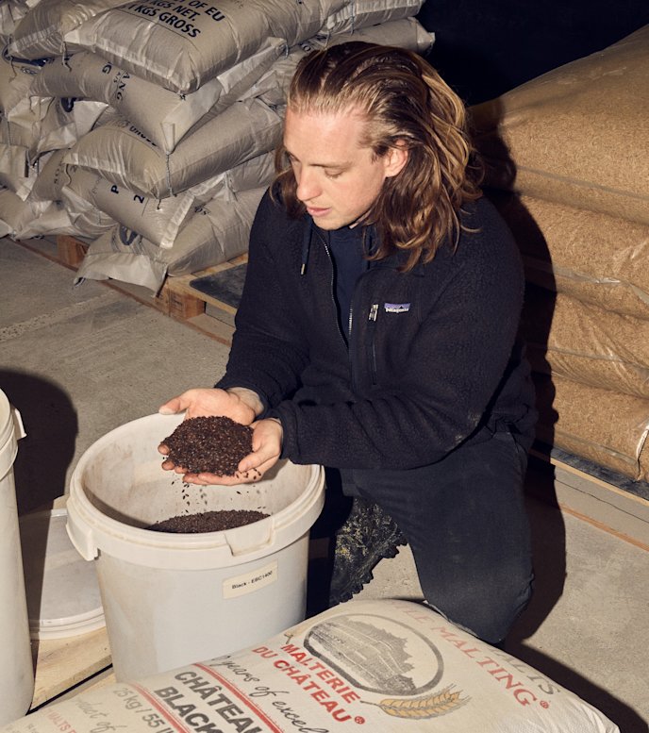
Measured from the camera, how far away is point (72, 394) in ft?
9.44

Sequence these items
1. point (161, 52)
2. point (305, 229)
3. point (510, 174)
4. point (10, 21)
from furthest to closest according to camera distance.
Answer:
point (10, 21) > point (161, 52) > point (510, 174) > point (305, 229)

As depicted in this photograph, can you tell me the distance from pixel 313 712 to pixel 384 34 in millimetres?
2743

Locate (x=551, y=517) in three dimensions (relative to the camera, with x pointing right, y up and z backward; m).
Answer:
(0.56, -0.37, -2.36)

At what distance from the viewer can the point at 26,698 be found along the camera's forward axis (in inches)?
64.9

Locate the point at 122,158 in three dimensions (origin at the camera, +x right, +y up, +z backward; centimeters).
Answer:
(-67, 69, -318)

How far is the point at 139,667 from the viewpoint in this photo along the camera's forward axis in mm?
1624

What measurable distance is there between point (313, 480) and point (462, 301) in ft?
1.31

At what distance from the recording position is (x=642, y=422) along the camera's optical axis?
7.23 feet

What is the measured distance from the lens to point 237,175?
332 cm

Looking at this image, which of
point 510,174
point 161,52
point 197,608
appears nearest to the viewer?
point 197,608

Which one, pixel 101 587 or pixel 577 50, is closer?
pixel 101 587

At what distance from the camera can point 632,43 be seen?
99.0 inches

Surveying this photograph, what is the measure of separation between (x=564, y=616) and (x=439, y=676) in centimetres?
89

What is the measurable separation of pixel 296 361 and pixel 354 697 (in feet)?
2.80

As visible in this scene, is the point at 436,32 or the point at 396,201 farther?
the point at 436,32

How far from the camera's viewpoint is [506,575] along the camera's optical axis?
166 cm

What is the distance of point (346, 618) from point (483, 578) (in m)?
0.36

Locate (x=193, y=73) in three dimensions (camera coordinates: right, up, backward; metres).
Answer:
(-0.40, 0.89, -2.90)

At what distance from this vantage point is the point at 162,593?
1500 mm

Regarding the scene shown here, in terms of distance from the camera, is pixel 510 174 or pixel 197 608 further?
pixel 510 174

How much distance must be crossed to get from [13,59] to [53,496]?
1992 millimetres

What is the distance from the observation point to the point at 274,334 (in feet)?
6.47
